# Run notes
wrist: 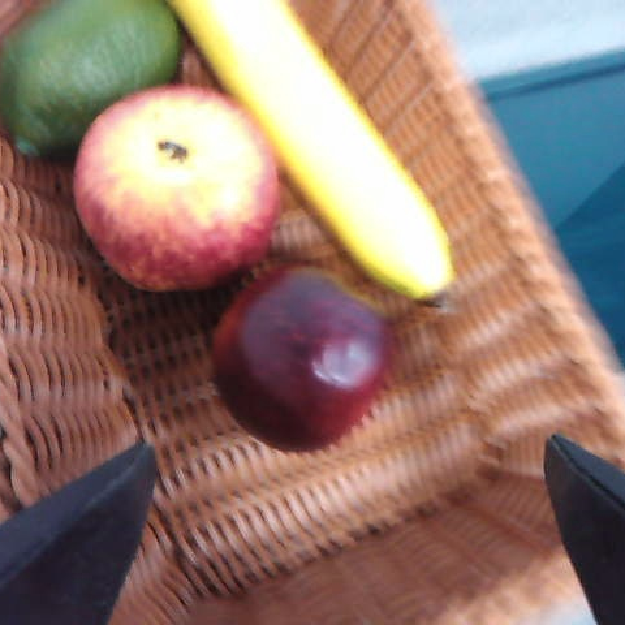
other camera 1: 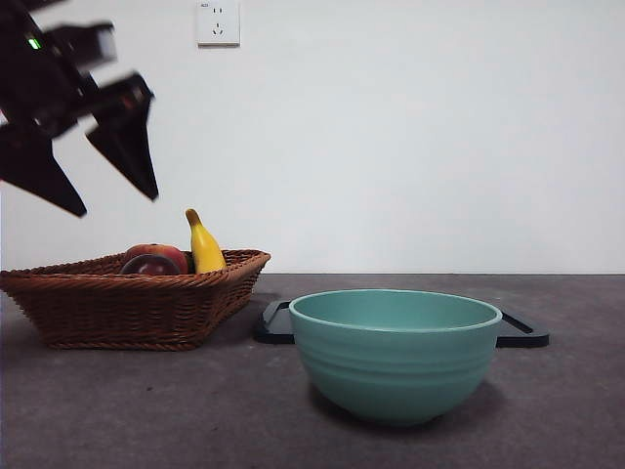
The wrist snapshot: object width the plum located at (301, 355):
0.06 m
